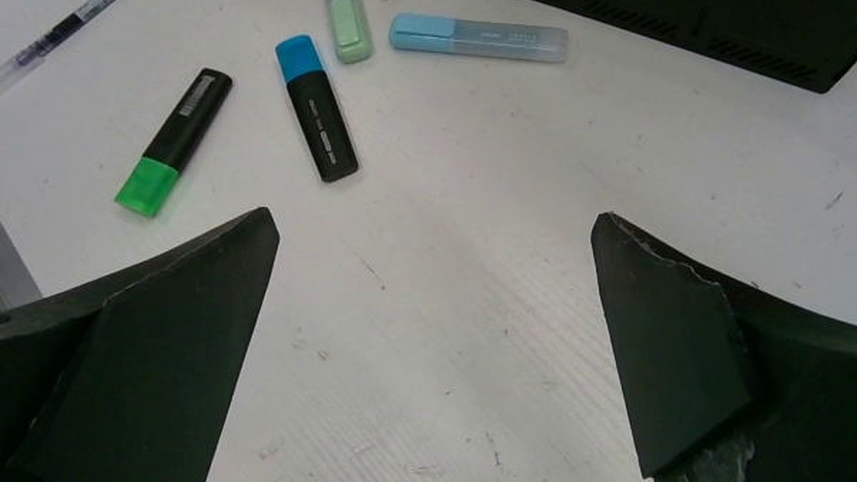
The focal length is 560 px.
Prompt: If the image were flipped so that left becomes right, which side of the green cap located at <147, 187> would the blue cap located at <300, 57> be on, right or left?
Response: left

Prompt: If this photo were flipped upside down, would the green cap located at <147, 187> appear below the blue cap located at <300, 57>?
Response: no

Prompt: If sunlight bounced off a mirror at the blue cap located at <300, 57> and landed on the green cap located at <147, 187>, which way in the frame would the reflected light travel, left or right?
Response: left

